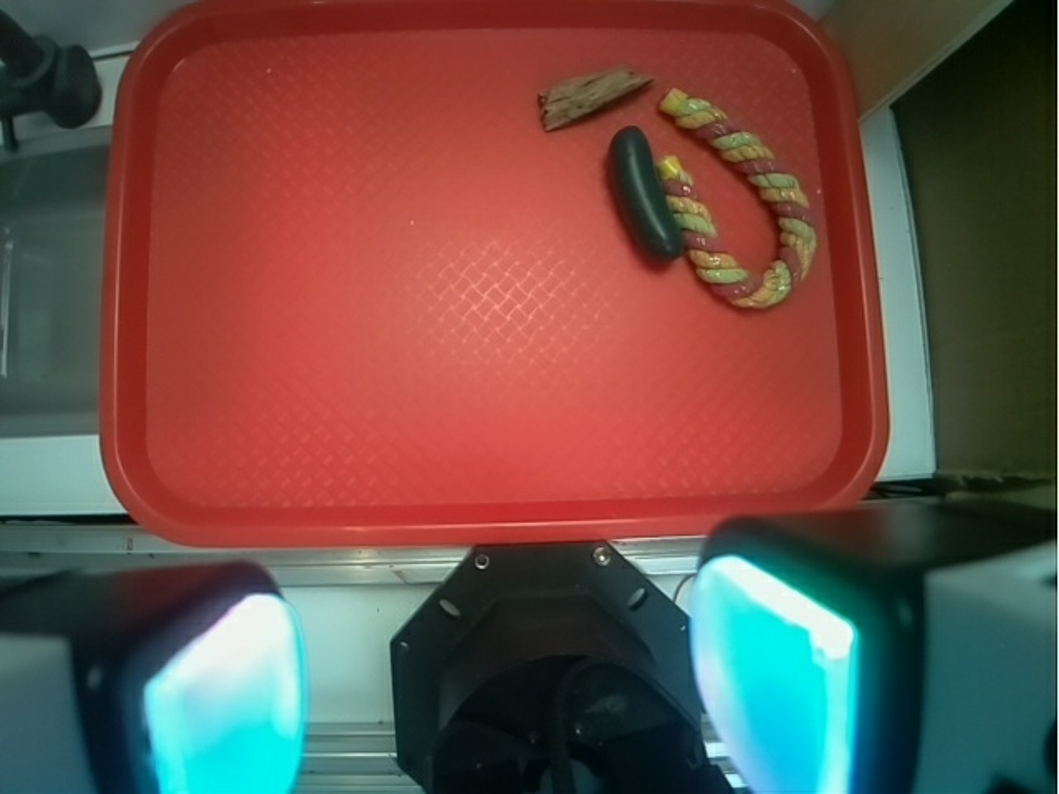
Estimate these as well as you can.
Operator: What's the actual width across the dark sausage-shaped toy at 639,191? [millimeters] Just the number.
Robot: 23
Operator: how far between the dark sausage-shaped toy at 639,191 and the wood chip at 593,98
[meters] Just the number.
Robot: 0.060
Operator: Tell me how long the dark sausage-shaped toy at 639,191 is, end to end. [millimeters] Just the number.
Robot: 72
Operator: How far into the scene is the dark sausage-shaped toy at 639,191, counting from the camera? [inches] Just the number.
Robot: 10.9
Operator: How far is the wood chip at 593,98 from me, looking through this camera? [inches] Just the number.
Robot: 11.3
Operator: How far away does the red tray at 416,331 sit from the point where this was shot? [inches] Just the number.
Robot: 11.4
